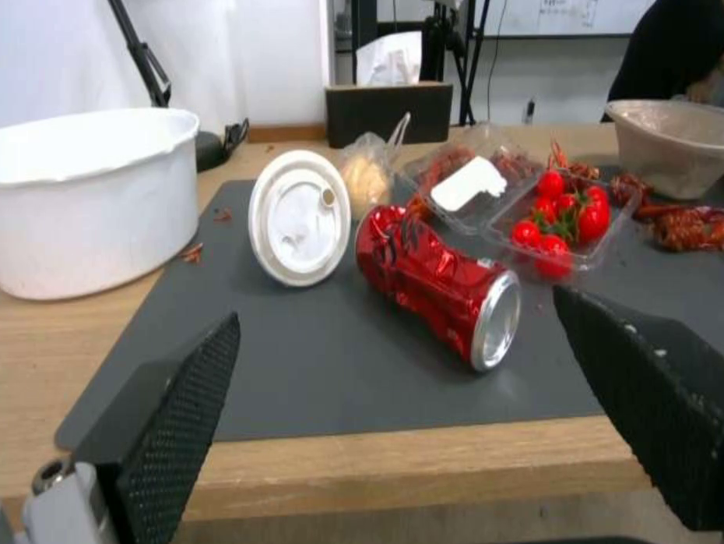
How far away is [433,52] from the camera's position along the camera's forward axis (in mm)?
2142

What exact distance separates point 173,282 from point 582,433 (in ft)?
1.132

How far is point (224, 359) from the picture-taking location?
0.365 feet

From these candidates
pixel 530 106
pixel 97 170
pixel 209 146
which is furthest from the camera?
pixel 530 106

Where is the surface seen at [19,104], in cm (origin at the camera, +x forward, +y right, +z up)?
(74.3, -66.8, 24.5)

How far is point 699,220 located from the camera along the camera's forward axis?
15.44 inches

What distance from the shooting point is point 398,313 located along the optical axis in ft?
1.040

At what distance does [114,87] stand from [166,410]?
848 mm

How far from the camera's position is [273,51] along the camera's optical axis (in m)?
0.706

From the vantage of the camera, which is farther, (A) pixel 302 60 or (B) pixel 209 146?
(A) pixel 302 60

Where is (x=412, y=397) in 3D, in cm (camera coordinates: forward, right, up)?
(24.9, 3.3, -6.2)

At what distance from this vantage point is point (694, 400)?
0.227 ft

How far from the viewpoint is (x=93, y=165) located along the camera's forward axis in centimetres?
47.1

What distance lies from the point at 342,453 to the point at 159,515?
0.150 m

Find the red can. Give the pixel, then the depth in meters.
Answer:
(437, 281), 0.269 meters

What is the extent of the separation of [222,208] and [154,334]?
217mm

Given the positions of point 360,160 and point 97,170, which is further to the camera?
point 360,160

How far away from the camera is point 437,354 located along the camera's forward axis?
278mm
